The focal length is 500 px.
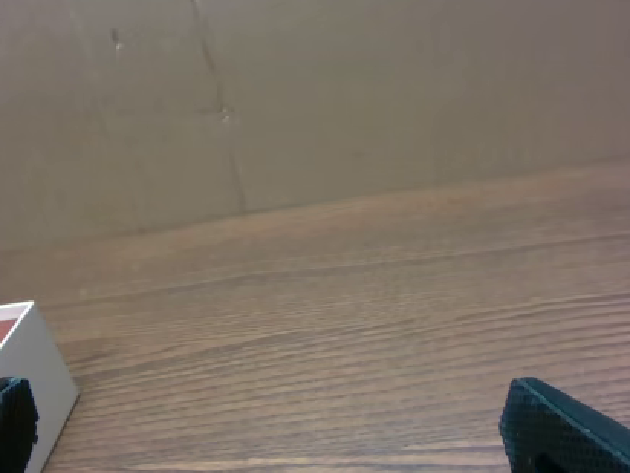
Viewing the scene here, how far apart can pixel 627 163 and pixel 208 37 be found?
49.2 centimetres

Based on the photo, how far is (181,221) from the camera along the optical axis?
0.645 metres

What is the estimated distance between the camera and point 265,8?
1.729ft

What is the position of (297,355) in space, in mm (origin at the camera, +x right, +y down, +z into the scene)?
(-15, 92, 388)

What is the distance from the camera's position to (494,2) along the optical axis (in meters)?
0.532

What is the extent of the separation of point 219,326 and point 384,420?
175 millimetres

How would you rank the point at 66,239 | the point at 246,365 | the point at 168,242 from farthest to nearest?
the point at 66,239 → the point at 168,242 → the point at 246,365

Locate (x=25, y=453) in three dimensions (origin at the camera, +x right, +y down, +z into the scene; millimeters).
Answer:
(-55, 41, 89)

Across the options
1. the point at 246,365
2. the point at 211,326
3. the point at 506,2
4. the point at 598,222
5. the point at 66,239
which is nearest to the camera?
the point at 246,365

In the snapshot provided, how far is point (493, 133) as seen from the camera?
0.598 metres

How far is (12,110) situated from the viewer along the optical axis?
0.568 m

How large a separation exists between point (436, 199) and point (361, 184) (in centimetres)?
9.2

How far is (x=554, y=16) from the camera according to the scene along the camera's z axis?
1.769 feet

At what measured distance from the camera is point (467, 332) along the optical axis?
384 mm

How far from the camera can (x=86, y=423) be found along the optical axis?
1.162 feet

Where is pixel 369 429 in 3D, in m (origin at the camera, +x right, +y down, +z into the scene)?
(0.033, 0.121, 0.319)

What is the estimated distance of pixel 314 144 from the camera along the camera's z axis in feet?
1.968

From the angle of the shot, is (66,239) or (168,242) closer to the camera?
(168,242)

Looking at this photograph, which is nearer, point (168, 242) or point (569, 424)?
point (569, 424)

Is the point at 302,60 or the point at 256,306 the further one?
the point at 302,60

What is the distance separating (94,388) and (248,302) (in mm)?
152

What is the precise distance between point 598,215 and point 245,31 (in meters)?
0.406

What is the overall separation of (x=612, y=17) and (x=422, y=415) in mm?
470
